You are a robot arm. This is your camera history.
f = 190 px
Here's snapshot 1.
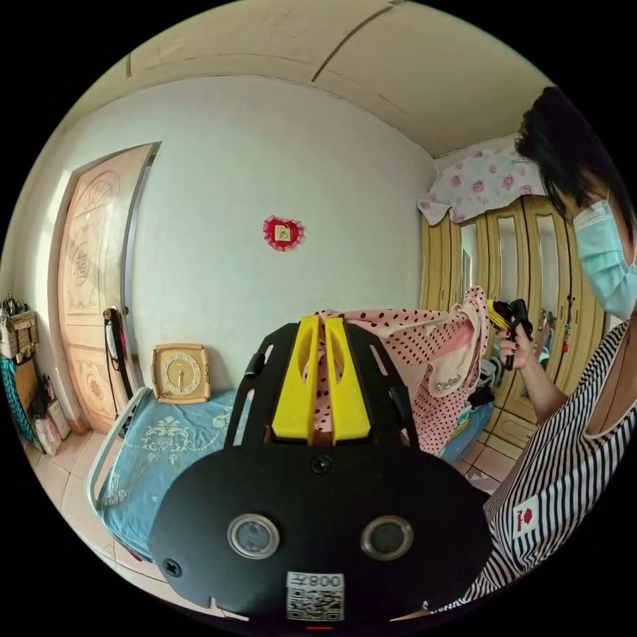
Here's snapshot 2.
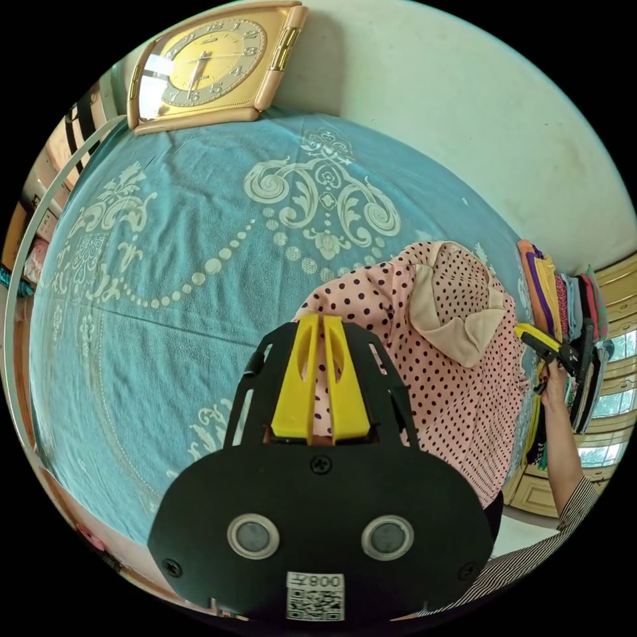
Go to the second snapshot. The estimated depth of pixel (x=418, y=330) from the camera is 0.25 m.
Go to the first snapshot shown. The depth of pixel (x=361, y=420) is 0.06 m.
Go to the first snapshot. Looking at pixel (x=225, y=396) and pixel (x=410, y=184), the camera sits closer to pixel (x=225, y=396).
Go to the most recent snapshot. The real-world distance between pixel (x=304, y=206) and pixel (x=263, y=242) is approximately 0.08 m.
